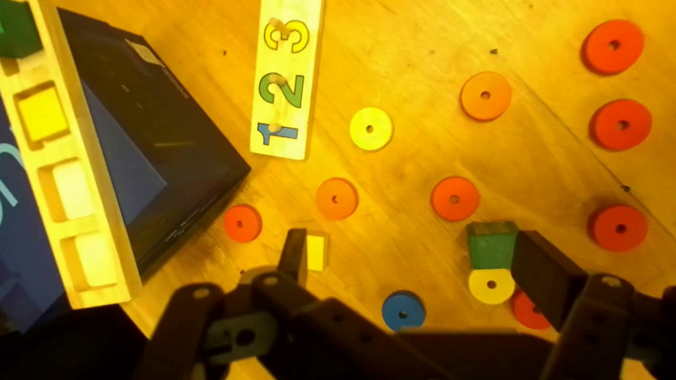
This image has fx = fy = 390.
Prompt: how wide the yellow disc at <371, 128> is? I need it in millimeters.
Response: Around 36 mm.

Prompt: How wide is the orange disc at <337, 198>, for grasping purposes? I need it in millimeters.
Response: Around 37 mm.

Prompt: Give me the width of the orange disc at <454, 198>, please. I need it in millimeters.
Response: Around 36 mm.

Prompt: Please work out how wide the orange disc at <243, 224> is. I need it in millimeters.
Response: Around 38 mm.

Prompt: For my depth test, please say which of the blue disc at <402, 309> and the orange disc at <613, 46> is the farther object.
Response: The blue disc.

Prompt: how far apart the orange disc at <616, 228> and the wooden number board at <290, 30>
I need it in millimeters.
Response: Around 304 mm.

